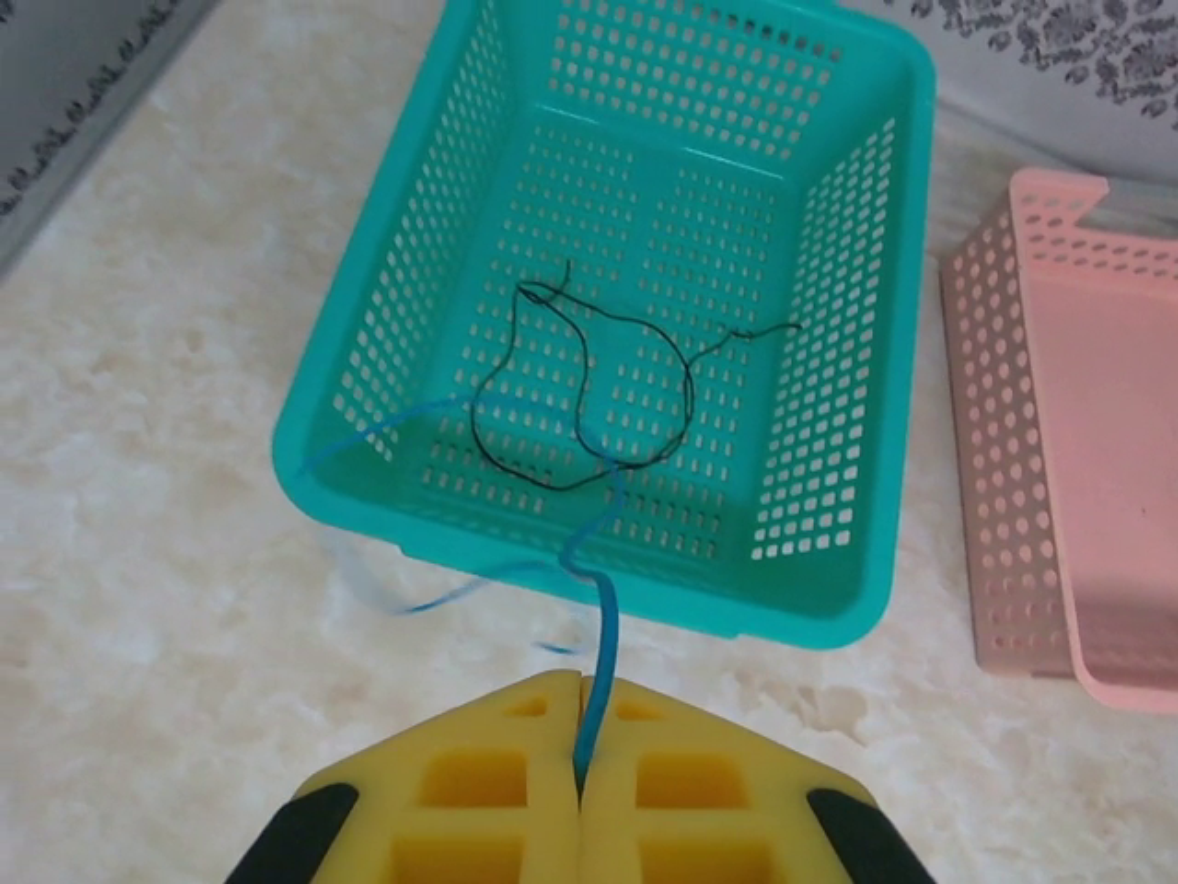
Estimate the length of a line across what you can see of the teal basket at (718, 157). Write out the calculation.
Real span ≈ 26.6 cm
Edges: (343, 260), (914, 339)
Span in the image = √((914 - 343)² + (339 - 260)²) = 576 px
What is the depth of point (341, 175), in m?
0.45
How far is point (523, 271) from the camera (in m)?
0.44
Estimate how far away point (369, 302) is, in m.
0.32
